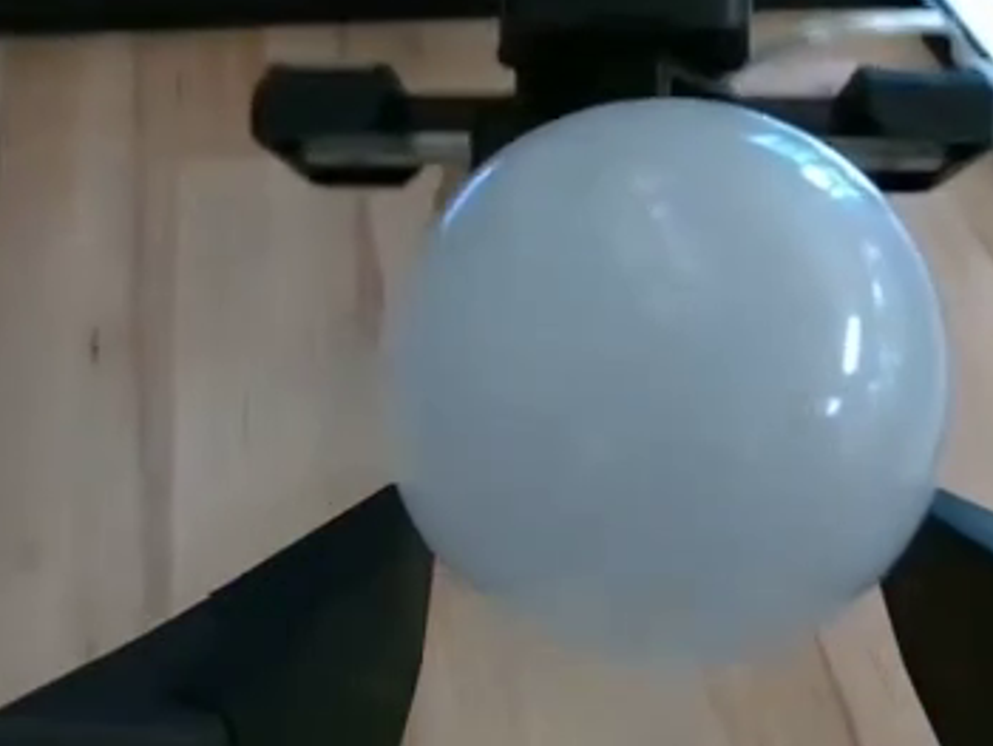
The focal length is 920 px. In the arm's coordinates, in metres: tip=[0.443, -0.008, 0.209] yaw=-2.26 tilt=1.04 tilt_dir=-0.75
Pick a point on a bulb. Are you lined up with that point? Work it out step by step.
Bulb: pixel (659, 373)
Spot straight below the gripper: (665, 518)
Gap right in the image: about -0.007 m
Gap up in the image: about -0.003 m
Image right, in the arm's axes = (cos(yaw), sin(yaw)) = (cos(-2.26), sin(-2.26)) = (-0.636, -0.772)
Image up, in the arm's axes = (-sin(yaw), cos(yaw)) = (0.772, -0.636)
Move = gap right * image right + gap up * image up = -0.007 * (-0.636, -0.772) + (-0.003) * (0.772, -0.636) = (0.002, 0.007) m
Target = tip + move = (0.443, -0.008) + (0.002, 0.007) = (0.445, -0.001) m
Distance to move = sqrt(0.002^2 + 0.007^2) = 0.007 m
Lined up (within 0.02 m)? 0.007 < 0.02, so yes
